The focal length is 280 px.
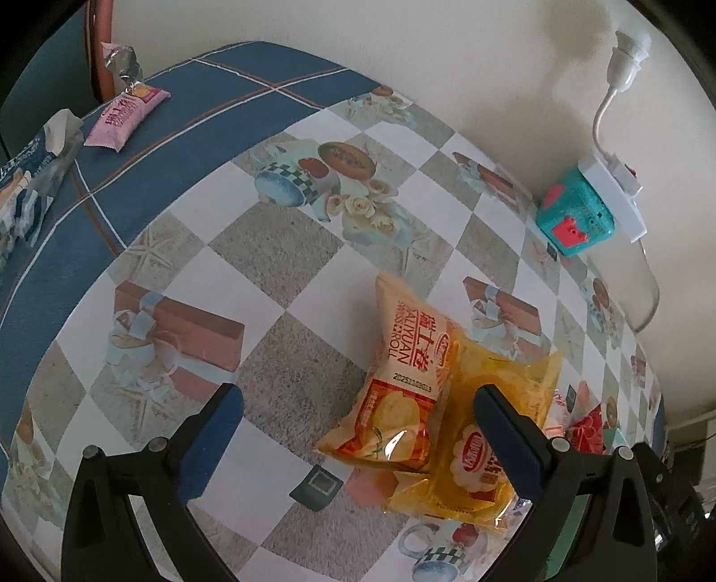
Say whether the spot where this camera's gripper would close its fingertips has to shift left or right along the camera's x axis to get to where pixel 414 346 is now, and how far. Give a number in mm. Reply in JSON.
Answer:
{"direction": "right", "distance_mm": 28}

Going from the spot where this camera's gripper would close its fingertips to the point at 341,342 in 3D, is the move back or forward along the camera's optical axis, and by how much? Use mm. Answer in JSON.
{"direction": "forward", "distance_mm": 27}

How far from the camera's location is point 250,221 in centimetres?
16.6

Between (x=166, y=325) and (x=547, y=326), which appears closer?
(x=166, y=325)

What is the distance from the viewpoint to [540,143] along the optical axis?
0.809ft

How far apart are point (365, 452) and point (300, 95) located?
0.334m

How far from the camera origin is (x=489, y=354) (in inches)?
5.32

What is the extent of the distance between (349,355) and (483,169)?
28.0cm

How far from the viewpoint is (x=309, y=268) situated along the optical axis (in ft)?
0.550

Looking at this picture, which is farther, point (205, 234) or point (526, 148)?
point (526, 148)

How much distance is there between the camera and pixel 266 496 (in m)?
0.115

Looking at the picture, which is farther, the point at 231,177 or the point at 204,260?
the point at 231,177

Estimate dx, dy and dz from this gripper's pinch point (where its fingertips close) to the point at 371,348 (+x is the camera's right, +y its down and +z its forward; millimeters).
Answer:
(9, -11, 32)

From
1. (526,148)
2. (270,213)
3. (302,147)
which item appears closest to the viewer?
(270,213)

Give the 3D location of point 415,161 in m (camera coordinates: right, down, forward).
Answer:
(0.057, -0.144, 0.239)

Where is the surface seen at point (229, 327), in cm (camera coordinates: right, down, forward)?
(-7.1, 1.1, 14.1)

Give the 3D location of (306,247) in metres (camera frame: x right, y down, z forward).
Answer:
(-0.032, -0.038, 0.172)

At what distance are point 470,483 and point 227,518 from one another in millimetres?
127

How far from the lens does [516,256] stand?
23.7cm

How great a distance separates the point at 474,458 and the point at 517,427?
4.6cm

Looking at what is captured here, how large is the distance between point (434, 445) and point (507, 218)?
0.250m

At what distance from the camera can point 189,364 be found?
0.419 ft

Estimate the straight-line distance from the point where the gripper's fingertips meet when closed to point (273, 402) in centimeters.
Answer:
4.7

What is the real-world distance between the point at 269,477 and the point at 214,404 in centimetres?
6.6

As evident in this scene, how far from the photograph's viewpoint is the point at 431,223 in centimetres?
21.3

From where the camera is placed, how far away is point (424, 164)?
242 mm

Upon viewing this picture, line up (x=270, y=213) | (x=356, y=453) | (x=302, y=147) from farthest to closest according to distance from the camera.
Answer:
1. (x=302, y=147)
2. (x=270, y=213)
3. (x=356, y=453)
